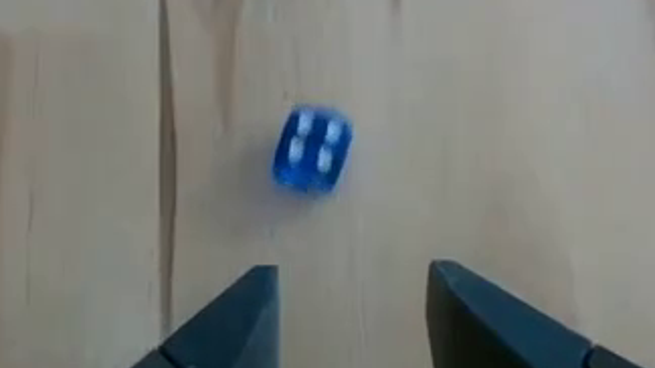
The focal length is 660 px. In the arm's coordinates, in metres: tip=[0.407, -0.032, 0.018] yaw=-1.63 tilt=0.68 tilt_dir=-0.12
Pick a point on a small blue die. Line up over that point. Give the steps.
Small blue die: at (314, 144)
Going straight down, the gripper lands at: (350, 320)
Error right in the image ≈ -0.008 m
Error up in the image ≈ 0.033 m
Image right, in the arm's axes = (cos(yaw), sin(yaw)) = (cos(-1.63), sin(-1.63)) = (-0.059, -0.998)
Image up, in the arm's axes = (-sin(yaw), cos(yaw)) = (0.998, -0.059)
Move = error right · image right + error up · image up = -0.008 · (-0.059, -0.998) + 0.033 · (0.998, -0.059) = (0.033, 0.006) m
Goal = tip + move = (0.407, -0.032) + (0.033, 0.006) = (0.440, -0.026) m
Distance to move = √(0.033² + 0.006²) = 0.034 m
Lined up before the move (within 0.02 m)? 0.034 ≥ 0.02, so no
